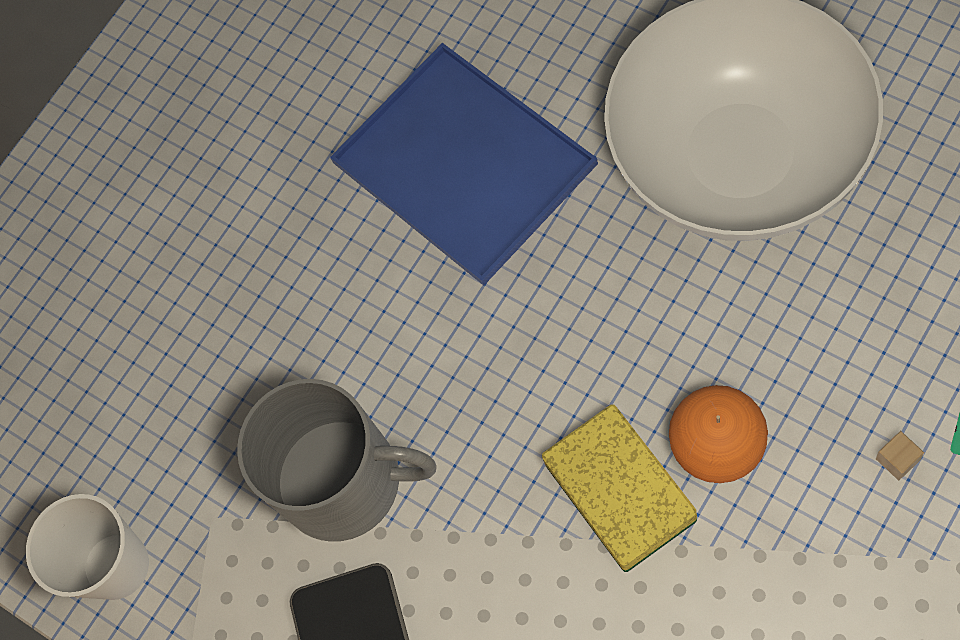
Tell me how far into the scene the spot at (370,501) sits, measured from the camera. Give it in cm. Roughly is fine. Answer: 102
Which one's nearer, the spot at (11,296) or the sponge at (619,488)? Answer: sponge at (619,488)
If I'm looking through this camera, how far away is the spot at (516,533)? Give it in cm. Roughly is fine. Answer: 104
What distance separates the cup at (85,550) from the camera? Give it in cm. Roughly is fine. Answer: 108
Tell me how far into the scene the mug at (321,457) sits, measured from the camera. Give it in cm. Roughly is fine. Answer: 108
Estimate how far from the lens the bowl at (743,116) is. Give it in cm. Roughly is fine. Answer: 113
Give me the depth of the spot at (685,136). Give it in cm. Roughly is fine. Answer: 113
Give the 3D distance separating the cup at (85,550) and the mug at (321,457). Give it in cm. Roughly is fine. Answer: 19
